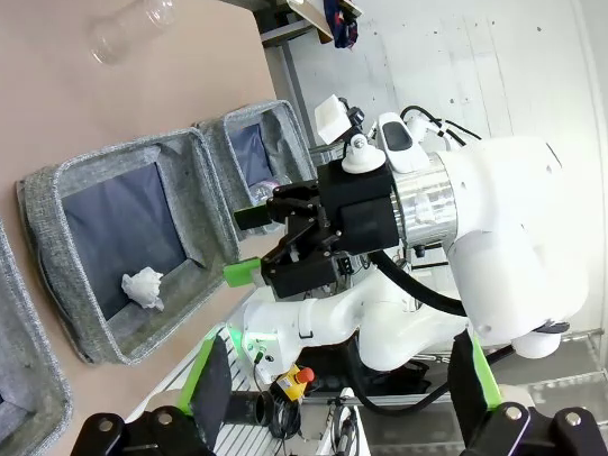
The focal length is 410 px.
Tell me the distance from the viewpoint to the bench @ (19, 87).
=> approx. 366 mm
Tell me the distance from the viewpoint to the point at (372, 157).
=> approx. 344 mm
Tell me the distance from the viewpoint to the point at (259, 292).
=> approx. 1049 mm
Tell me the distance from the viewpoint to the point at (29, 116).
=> approx. 381 mm
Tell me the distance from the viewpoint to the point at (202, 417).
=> approx. 109 mm
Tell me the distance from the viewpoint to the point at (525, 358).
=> approx. 3362 mm
